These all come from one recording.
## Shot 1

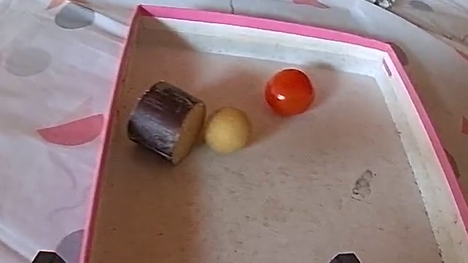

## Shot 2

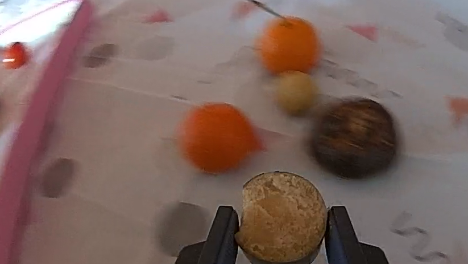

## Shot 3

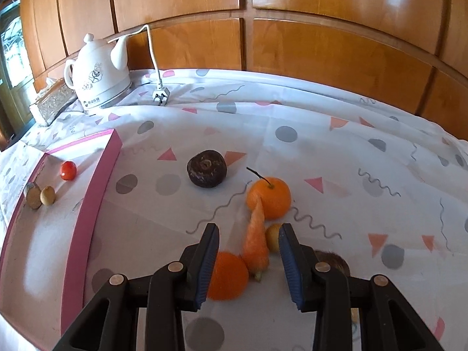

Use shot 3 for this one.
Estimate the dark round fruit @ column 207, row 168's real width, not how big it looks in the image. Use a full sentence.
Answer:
The dark round fruit @ column 207, row 168 is roughly 41 millimeters across.
